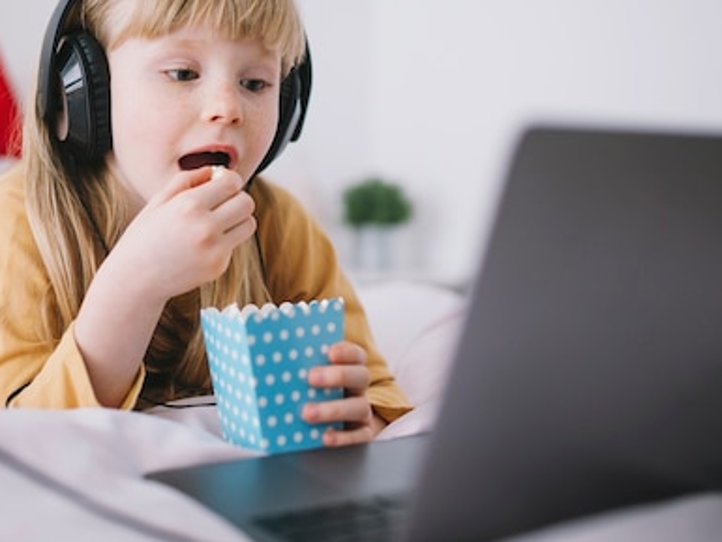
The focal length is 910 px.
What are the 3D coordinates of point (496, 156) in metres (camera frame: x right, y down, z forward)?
(0.38, -0.32, 2.57)

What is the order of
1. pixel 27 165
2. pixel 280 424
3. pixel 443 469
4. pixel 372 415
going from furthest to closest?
pixel 27 165, pixel 372 415, pixel 280 424, pixel 443 469

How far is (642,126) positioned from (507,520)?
0.19 metres

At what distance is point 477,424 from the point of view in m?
0.41

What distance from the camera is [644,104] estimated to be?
220cm

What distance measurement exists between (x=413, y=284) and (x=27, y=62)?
134cm

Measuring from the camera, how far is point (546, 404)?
1.43ft

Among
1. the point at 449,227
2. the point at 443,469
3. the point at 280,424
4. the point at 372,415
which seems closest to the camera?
the point at 443,469

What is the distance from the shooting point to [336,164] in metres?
2.93

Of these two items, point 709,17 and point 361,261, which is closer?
point 709,17

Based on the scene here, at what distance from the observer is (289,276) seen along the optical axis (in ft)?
3.81

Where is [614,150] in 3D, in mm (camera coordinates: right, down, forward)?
(112, -53, 412)

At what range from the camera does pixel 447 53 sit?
8.94 ft

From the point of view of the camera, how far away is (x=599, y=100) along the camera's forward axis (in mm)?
2294

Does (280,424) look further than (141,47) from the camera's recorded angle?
No

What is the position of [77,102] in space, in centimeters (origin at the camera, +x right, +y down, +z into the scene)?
(-29, -17, 91)

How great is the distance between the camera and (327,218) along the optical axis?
2.82 meters

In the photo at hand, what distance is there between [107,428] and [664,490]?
347 mm

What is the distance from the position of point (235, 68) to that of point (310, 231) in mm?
312

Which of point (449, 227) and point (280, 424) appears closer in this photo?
point (280, 424)

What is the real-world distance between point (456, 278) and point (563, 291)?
2.24m

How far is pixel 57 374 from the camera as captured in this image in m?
0.79

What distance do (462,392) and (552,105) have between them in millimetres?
2089
